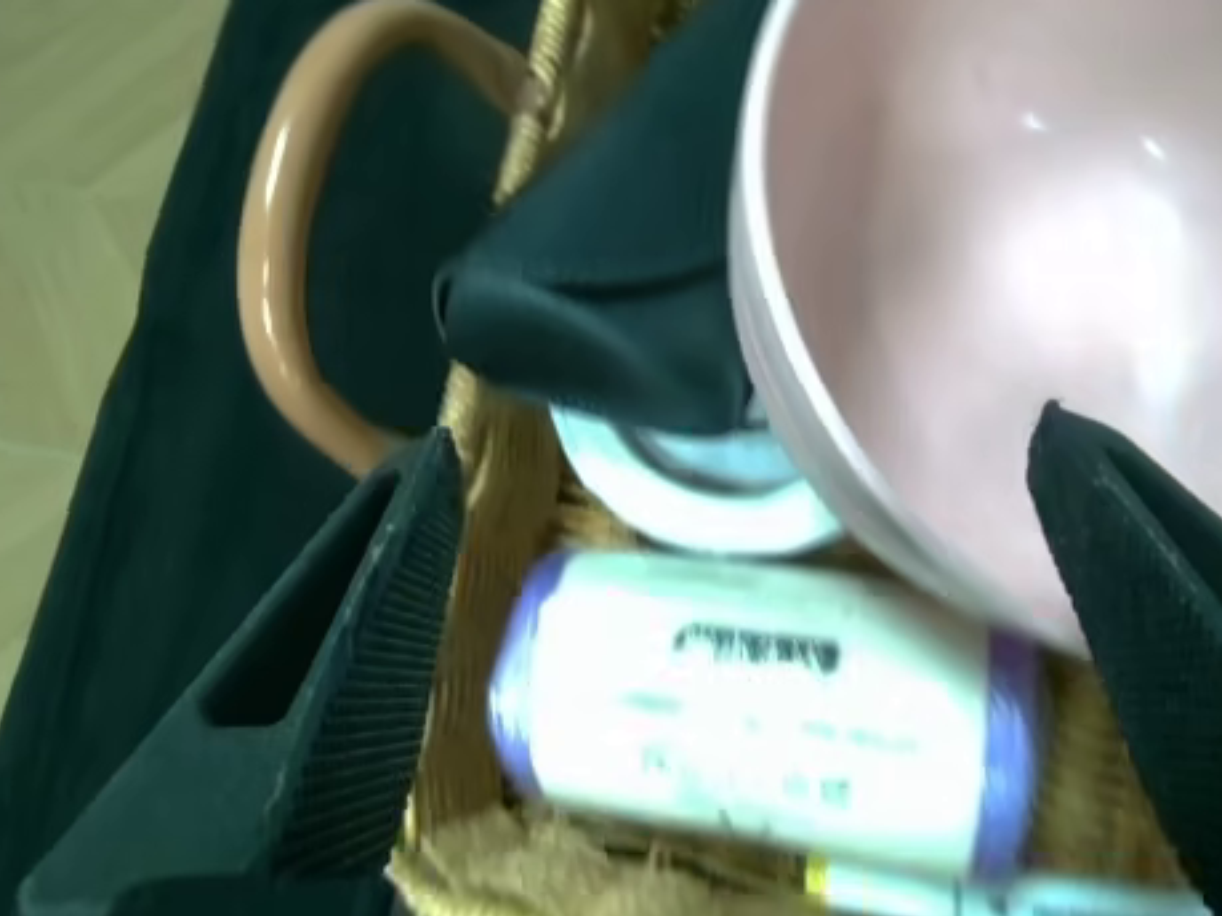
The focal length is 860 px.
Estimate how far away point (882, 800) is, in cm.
17.1
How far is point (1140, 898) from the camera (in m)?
0.198
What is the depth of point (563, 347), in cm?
18.8
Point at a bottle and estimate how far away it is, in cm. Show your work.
Pixel: (765, 704)
Opposite edges: (502, 655), (1036, 751)
Size in pixels = √((1036 - 502)² + (751 - 655)²) = 543 px
True size ≈ 11.3 cm
Depth = focal length · true size / size in pixels = 860 · 11.3 / 543 = 17.9 cm
